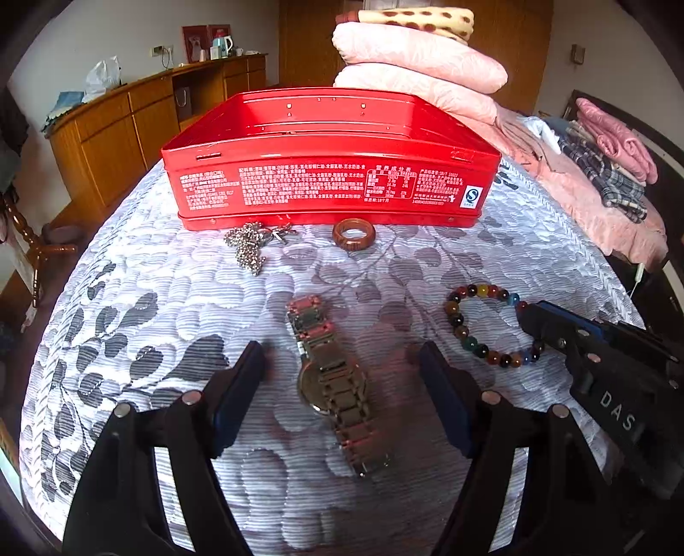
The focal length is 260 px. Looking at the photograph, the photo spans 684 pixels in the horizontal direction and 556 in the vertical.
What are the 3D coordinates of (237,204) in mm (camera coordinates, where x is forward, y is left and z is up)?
(165, 73, 53)

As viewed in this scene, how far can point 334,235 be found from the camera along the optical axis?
0.172 meters

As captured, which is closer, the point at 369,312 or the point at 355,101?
the point at 369,312

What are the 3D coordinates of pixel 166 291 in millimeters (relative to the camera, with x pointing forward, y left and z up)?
(137, 111, -7)

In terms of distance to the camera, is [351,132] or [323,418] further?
[351,132]

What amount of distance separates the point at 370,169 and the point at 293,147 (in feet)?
0.164

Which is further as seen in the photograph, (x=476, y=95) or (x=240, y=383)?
(x=476, y=95)

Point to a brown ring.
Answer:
[354, 233]

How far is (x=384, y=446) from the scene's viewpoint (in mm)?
86

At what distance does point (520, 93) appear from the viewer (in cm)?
209.3

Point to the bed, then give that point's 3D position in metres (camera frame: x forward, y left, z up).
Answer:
(428,274), at (0.161, -0.054, 0.004)

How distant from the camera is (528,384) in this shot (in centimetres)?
11.1

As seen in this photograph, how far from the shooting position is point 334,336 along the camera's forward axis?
0.394ft

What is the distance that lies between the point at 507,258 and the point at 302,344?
16.6cm

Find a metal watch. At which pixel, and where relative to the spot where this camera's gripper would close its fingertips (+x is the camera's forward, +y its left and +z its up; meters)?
[338,385], offset (-0.027, 0.002, -0.009)

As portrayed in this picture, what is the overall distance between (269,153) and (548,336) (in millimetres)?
190

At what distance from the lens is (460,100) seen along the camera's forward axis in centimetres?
72.8

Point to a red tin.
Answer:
(329, 171)

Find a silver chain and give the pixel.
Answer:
[252,244]

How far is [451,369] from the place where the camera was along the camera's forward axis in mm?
87

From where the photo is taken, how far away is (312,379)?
0.348ft

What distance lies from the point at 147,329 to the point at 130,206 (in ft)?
0.578
